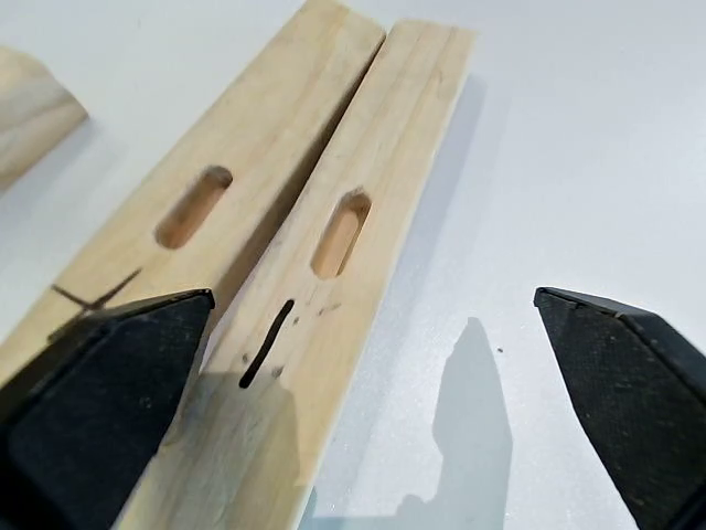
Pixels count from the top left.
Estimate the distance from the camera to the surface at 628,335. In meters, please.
Its depth is about 0.064 meters.

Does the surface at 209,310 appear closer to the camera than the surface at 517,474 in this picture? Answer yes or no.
yes

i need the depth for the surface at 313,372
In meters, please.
Looks like 0.096 meters.

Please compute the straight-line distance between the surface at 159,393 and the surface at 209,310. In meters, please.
Roughly 0.023 meters.

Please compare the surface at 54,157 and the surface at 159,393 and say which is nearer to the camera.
the surface at 159,393

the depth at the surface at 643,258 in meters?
It's about 0.148 meters away.

